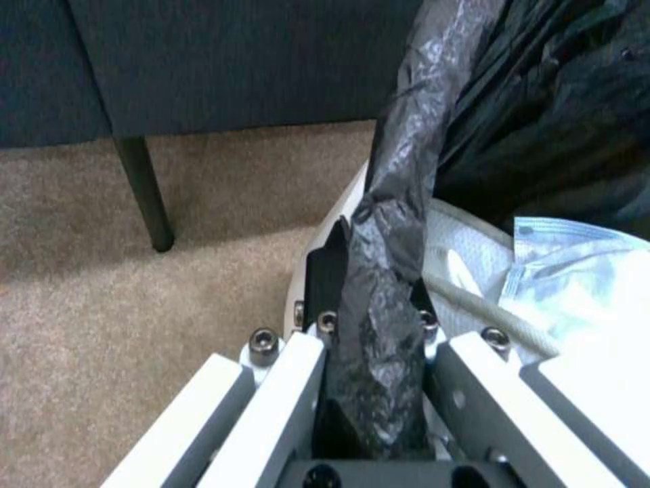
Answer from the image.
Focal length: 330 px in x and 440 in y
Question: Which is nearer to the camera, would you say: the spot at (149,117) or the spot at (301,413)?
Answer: spot at (301,413)

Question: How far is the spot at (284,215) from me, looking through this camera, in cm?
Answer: 47.0

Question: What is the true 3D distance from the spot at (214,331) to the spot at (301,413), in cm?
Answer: 34.8

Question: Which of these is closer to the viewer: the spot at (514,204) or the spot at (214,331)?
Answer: spot at (514,204)

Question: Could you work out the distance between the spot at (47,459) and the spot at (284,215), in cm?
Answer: 32.1

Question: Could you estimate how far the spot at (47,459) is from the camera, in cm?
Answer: 32.0

